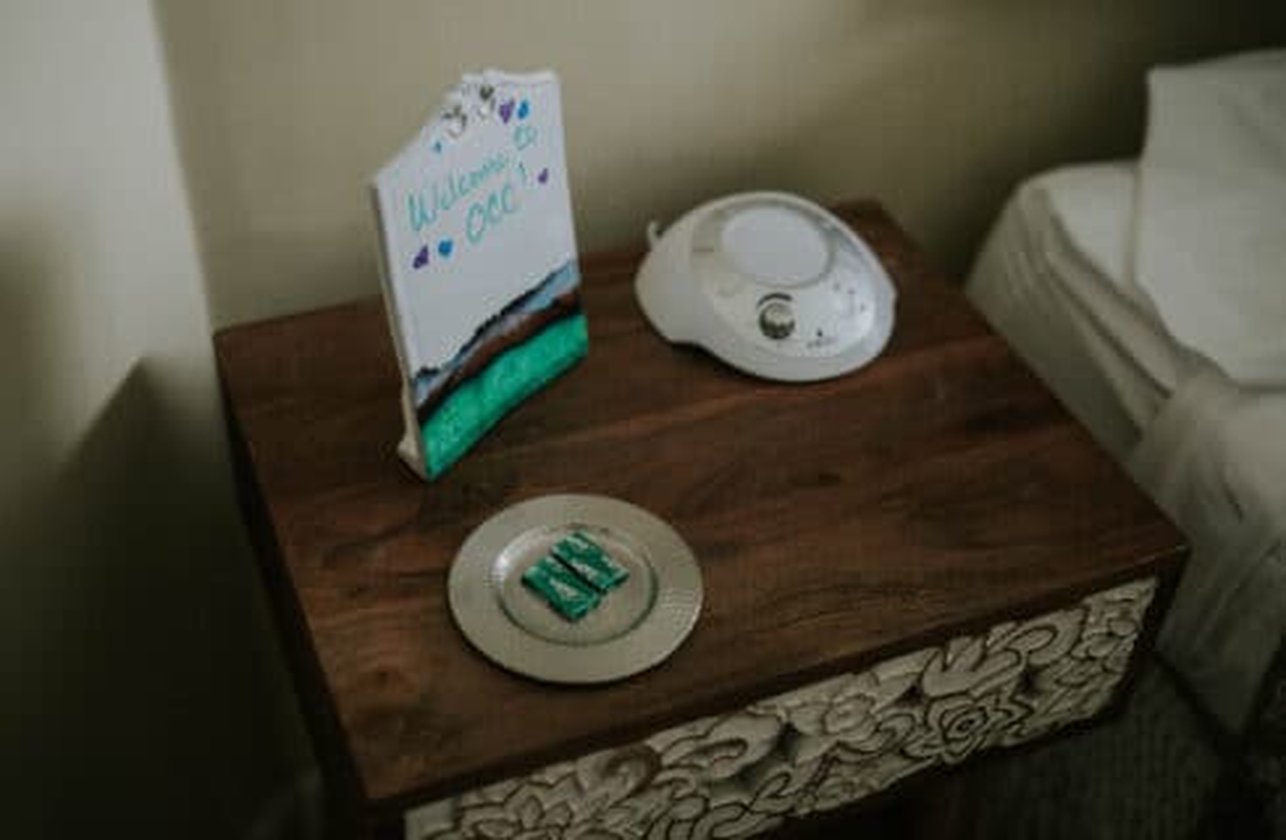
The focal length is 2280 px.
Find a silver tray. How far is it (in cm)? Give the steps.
Pixel: (599, 631)
Edges: (447, 589), (699, 594)
Size in pixels = √((699 - 447)² + (594 - 589)²) = 252 px
Actual size ≈ 13.0 cm
Depth = focal length · actual size / size in pixels = 2280 · 13.0 / 252 = 117.6 cm
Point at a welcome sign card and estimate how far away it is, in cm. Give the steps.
Pixel: (478, 261)
Edges: (436, 476), (499, 72)
Size in pixels = √((499 - 436)² + (476 - 72)²) = 409 px
Actual size ≈ 21.7 cm
Depth = focal length · actual size / size in pixels = 2280 · 21.7 / 409 = 121.0 cm
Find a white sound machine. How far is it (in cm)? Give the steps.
Pixel: (767, 287)
Edges: (644, 261), (891, 316)
Size in pixels = √((891 - 644)² + (316 - 261)²) = 253 px
Actual size ≈ 14.7 cm
Depth = focal length · actual size / size in pixels = 2280 · 14.7 / 253 = 132.5 cm
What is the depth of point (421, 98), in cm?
135.6
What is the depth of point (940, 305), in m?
1.375
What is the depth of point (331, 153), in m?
1.354
